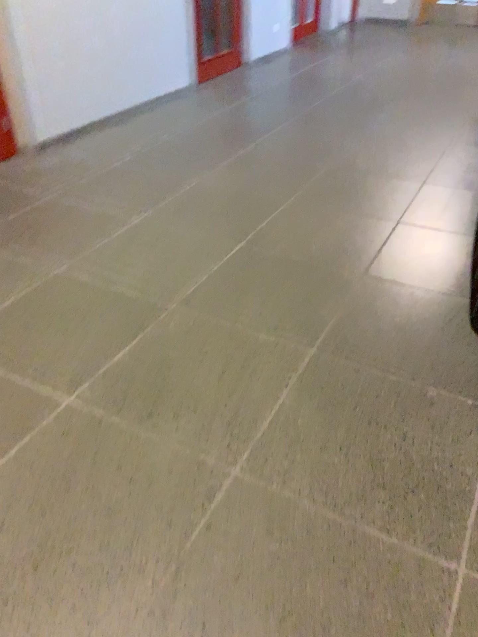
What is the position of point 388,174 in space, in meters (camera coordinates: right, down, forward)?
(1.07, -0.98, 3.78)

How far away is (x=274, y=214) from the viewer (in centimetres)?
324

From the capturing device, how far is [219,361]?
2.12m

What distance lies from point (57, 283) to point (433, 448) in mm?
1840

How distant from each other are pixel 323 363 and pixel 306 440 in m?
0.41

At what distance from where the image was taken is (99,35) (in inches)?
175

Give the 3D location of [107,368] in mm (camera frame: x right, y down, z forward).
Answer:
(-515, 223, 2086)

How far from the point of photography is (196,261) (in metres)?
2.77

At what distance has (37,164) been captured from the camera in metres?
3.94

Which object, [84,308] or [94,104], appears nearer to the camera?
[84,308]

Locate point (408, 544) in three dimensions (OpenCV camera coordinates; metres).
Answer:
(0.47, 0.65, 1.48)

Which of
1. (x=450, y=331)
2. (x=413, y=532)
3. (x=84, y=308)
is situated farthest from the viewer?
(x=84, y=308)

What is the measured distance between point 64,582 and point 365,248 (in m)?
2.15

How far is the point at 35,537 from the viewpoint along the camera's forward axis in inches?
59.2

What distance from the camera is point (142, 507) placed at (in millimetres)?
1578

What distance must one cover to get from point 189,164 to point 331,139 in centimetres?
130

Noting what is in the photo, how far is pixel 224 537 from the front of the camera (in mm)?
1496

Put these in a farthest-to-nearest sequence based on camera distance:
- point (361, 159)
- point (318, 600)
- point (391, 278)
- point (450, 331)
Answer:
1. point (361, 159)
2. point (391, 278)
3. point (450, 331)
4. point (318, 600)

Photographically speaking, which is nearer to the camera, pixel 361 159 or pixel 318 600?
pixel 318 600

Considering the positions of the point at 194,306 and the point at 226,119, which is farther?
the point at 226,119

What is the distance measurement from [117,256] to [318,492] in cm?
171

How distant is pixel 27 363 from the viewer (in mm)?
2107

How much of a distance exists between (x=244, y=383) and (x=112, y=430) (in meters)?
0.51
